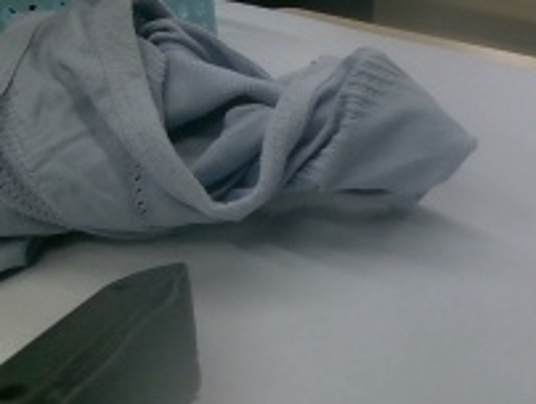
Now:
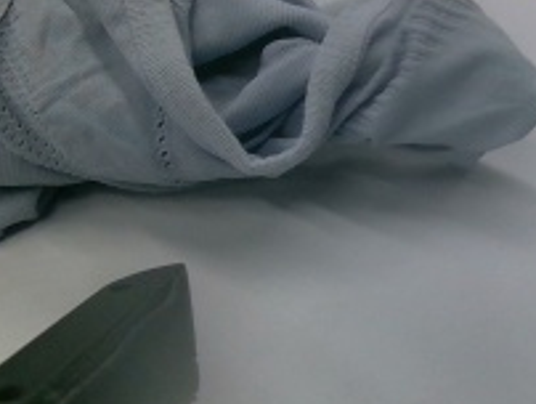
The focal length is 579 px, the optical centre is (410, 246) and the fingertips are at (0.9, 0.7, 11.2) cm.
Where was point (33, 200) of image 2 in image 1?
[23, 249]
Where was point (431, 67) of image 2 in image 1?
[366, 124]
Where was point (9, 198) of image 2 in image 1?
[2, 247]
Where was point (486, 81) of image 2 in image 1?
[413, 134]
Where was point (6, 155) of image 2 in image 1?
[2, 209]
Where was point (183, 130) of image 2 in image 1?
[157, 182]
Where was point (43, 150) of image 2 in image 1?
[34, 203]
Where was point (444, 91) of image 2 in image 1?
[378, 144]
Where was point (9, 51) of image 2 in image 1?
[8, 121]
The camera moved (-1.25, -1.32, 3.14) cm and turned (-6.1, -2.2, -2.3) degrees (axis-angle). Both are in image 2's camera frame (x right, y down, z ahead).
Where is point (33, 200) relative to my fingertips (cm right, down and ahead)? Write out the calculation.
Same point in image 1: (23, 249)
Lens distortion: small
Corrected for the turn = (23, 249) rotated by (6.1, 2.2, 2.3) degrees = (53, 173)
Disparity in y = 173 − 200 = -27 px
Pixels from centre = 173 − 246 = -73 px
Depth = (focal length × move down − pixels from centre × move ahead) / disparity = (579 × (-1.32) − (-73) × 3.14) / (-27) = (-764.28 − (-229.22)) / (-27) = -535.06 / (-27) = 19.8 cm
Right of the camera = (x − centre x) × depth / focal length = (33 − 410) × 19.8 / 579 = -12.9 cm
Down from the camera = (y − centre y) × depth / focal length = (200 − 246) × 19.8 / 579 = -1.6 cm
Offset = (right, down, depth) − fingertips = (-12.9, -1.6, 19.8) − (0.9, 0.7, 11.2) = (-13.8, -2.3, 8.6) cm
Between the fingers? no
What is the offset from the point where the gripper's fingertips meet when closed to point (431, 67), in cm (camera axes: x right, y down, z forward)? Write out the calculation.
Same point in image 1: (366, 124)
Lens distortion: small
Corrected for the turn = (366, 124) rotated by (6.1, 2.2, 2.3) degrees = (394, 57)
Disparity in x = 394 − 431 = -37 px
Pixels from centre = 394 − 410 = -16 px
Depth = (focal length × move right − pixels from centre × move ahead) / disparity = (579 × (-1.25) − (-16) × 3.14) / (-37) = (-723.75 − (-50.24)) / (-37) = -673.51 / (-37) = 18.2 cm
Right of the camera = (x − centre x) × depth / focal length = (431 − 410) × 18.2 / 579 = 0.7 cm
Down from the camera = (y − centre y) × depth / focal length = (67 − 246) × 18.2 / 579 = -5.6 cm
Offset = (right, down, depth) − fingertips = (0.7, -5.6, 18.2) − (0.9, 0.7, 11.2) = (-0.2, -6.3, 7.0) cm
Between the fingers? no
